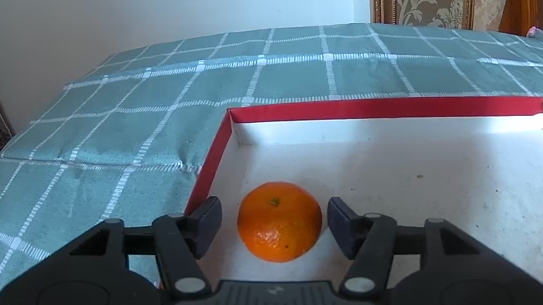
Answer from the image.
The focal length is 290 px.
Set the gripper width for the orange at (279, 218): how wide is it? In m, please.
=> 0.042 m.
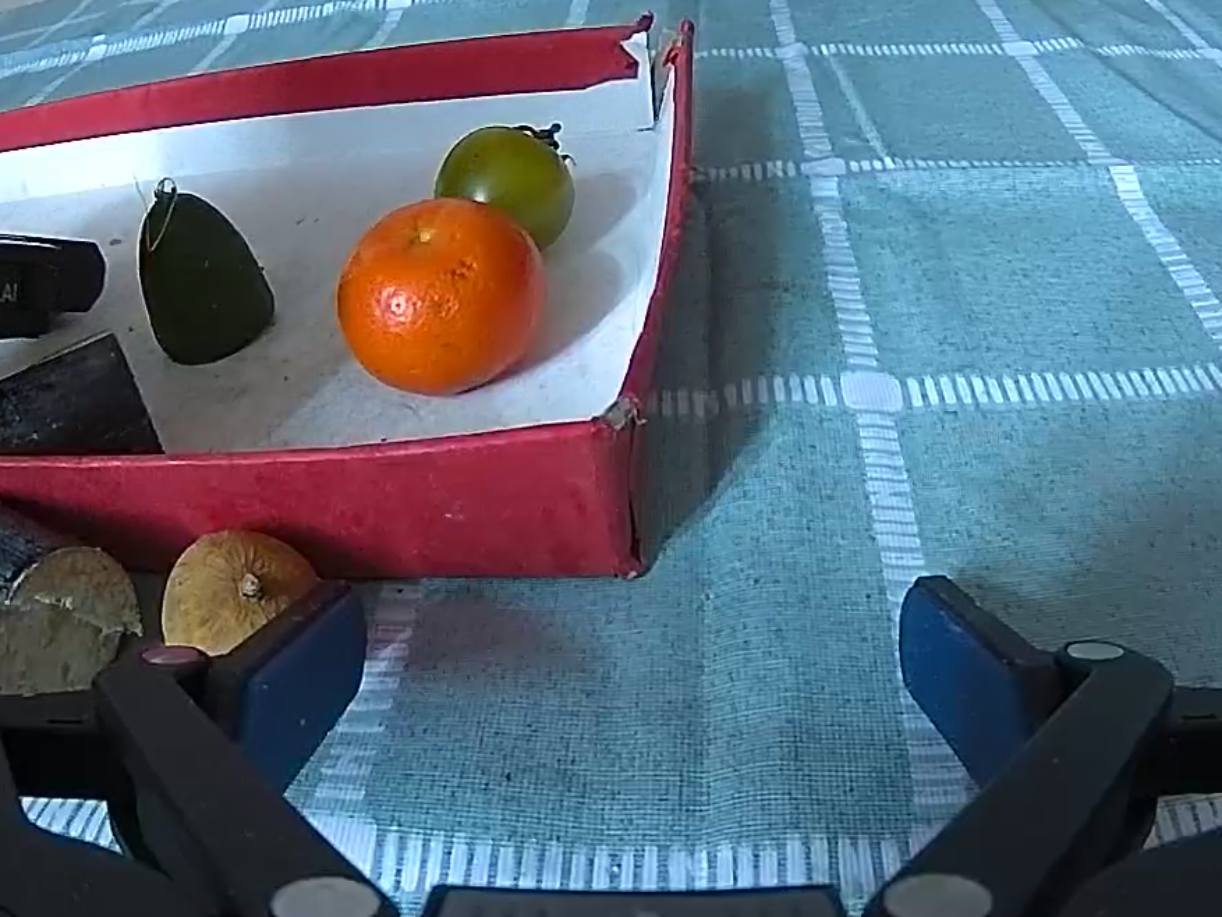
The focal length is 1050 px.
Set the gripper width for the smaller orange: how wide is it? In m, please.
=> 0.044 m.
